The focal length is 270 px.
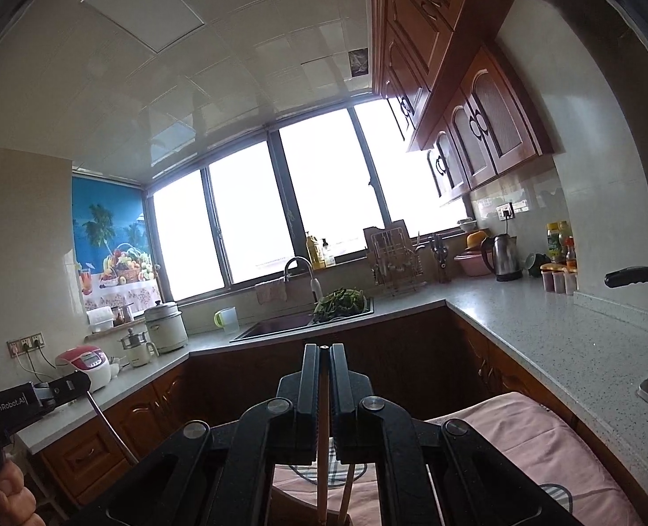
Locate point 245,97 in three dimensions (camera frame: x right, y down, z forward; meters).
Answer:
(-0.515, -1.112, 1.519)

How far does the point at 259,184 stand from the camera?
2.070m

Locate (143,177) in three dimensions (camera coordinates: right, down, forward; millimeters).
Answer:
(-1682, -835, 2061)

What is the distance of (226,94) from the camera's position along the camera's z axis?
1411 mm

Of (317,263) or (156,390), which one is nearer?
(156,390)

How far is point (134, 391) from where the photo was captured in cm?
91.1

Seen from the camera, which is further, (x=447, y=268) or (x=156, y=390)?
(x=447, y=268)

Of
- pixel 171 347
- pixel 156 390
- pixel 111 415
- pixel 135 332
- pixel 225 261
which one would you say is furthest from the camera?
pixel 225 261

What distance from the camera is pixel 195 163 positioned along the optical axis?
2102 millimetres

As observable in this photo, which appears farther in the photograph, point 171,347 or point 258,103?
point 258,103

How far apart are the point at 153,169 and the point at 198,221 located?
0.689 meters

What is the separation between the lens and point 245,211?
2096 mm

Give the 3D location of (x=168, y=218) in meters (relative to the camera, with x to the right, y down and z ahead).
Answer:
(-1.440, -0.437, 2.208)

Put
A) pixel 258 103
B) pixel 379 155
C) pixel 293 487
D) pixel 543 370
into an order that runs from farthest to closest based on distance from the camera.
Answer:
pixel 379 155, pixel 258 103, pixel 543 370, pixel 293 487

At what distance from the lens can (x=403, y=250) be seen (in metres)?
1.539

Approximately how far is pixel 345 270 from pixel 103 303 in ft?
5.772

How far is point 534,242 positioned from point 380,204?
1109 mm

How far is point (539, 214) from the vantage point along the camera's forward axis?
0.952 metres

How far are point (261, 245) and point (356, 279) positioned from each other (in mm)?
808

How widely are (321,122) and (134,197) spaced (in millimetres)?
1777

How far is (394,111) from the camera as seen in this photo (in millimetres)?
1608

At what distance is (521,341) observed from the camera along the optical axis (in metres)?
0.518

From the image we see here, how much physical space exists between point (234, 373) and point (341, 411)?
1452mm
